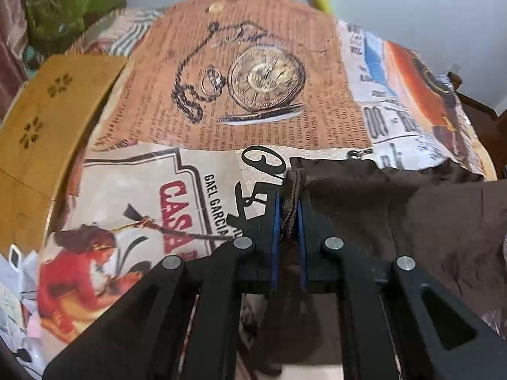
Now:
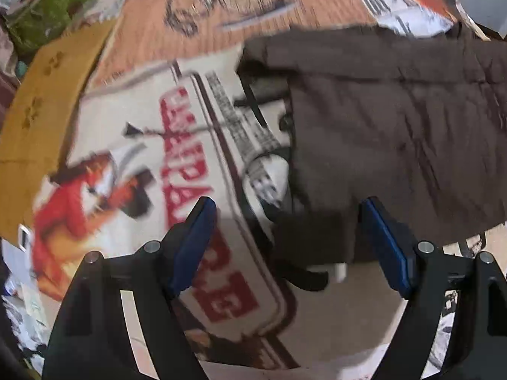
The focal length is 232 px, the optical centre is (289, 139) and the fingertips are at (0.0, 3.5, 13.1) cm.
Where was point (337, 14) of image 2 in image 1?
[336, 131]
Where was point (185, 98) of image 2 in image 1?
[184, 195]
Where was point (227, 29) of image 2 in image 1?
[230, 124]
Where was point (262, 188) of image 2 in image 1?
[246, 314]
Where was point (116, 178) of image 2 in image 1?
[120, 262]
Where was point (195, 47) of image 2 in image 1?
[198, 138]
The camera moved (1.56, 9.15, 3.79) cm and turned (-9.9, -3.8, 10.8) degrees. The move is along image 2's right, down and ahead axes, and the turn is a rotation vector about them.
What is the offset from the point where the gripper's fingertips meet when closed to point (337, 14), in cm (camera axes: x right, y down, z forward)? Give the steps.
Match in image 1: (336, 131)
Lens distortion: too large to triangulate
Depth by eye: about 28.2 cm
Right of the camera: about 6.6 cm
Down from the camera: about -17.4 cm
From the fingertips = (right, down, depth) - fingertips = (6.6, -17.4, 28.2) - (0.0, 3.5, 13.1) = (6.6, -20.9, 15.1) cm
If I closed now, would that point be between the fingertips? no
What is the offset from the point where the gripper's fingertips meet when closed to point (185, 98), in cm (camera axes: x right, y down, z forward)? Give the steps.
Match in image 1: (184, 195)
Lens distortion: too large to triangulate
Depth by eye: about 24.1 cm
Right of the camera: about -11.8 cm
Down from the camera: about -4.7 cm
From the fingertips = (right, down, depth) - fingertips = (-11.8, -4.7, 24.1) - (0.0, 3.5, 13.1) = (-11.8, -8.2, 11.0) cm
If I closed now, would that point be between the fingertips? no
